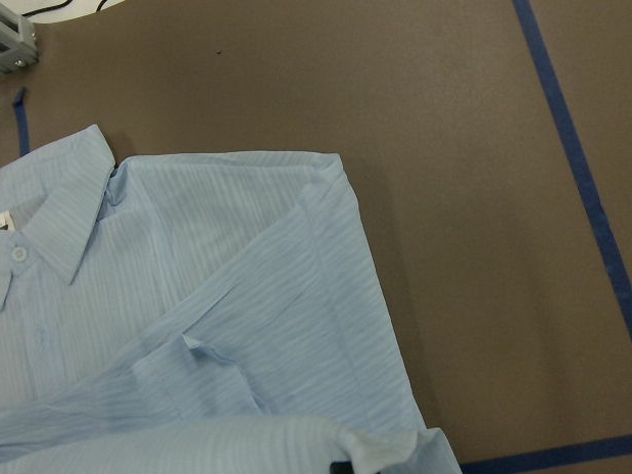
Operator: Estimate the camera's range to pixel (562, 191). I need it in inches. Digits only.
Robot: 11.5
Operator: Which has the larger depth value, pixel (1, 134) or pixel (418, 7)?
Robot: pixel (1, 134)
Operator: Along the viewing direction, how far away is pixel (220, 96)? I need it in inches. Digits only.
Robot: 14.3
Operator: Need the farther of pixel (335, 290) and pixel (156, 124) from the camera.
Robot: pixel (156, 124)
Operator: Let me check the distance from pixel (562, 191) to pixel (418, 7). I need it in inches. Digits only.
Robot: 6.4
